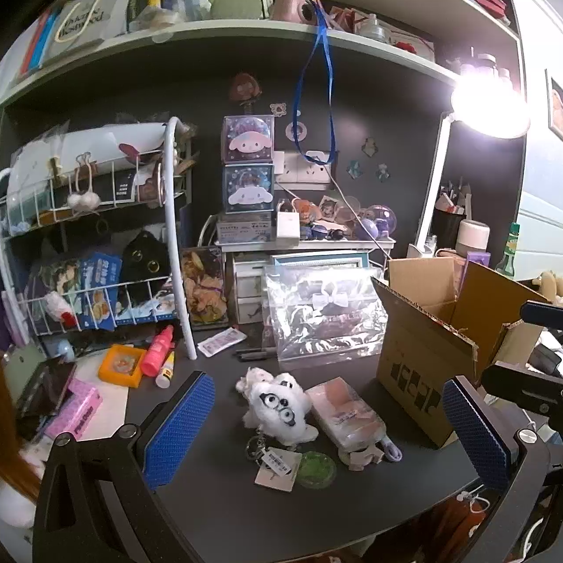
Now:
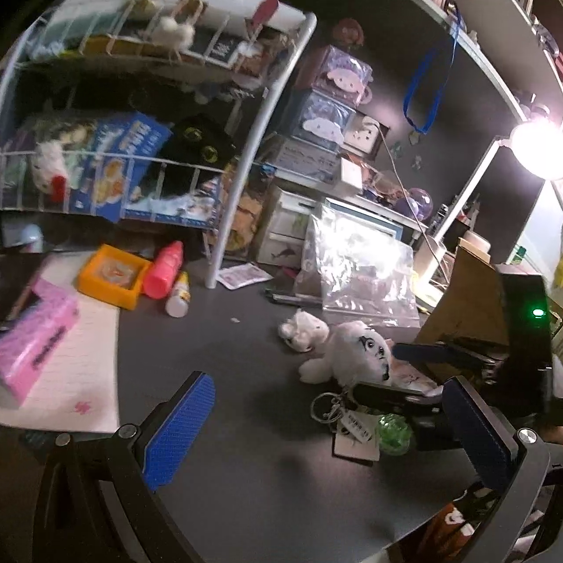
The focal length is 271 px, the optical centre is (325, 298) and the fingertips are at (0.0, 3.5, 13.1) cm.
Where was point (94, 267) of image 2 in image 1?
[108, 362]
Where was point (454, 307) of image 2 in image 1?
[398, 337]
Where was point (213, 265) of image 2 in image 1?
[188, 342]
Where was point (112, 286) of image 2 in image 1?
[119, 374]
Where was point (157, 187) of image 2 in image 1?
[129, 301]
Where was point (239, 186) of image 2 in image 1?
[178, 285]
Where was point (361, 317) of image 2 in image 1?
[326, 357]
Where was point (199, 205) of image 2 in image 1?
[164, 302]
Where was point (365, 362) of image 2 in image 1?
[265, 415]
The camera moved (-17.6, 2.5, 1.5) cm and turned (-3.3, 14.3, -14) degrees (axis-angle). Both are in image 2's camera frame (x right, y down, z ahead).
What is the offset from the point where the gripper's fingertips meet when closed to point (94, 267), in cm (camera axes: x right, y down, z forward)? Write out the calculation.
Same point in image 1: (108, 362)
Lens distortion: too large to triangulate
Depth ~ 20.3 cm
Right of the camera ~ -24.1 cm
Down from the camera ~ -3.2 cm
From the fingertips = (right, down, depth) - fingertips = (-24.1, -3.2, 20.3) - (0.0, 3.5, 13.1) = (-24.1, -6.7, 7.2) cm
Would the fingertips close on that exact spot? no
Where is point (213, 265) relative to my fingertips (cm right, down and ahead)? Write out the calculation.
Same point in image 1: (188, 342)
Lens distortion: too large to triangulate
Depth ~ 30.0 cm
Right of the camera ~ -13.2 cm
Down from the camera ~ -3.9 cm
From the fingertips = (right, down, depth) - fingertips = (-13.2, -3.9, 30.0) - (0.0, 3.5, 13.1) = (-13.2, -7.4, 16.9) cm
Would the fingertips close on that exact spot? no
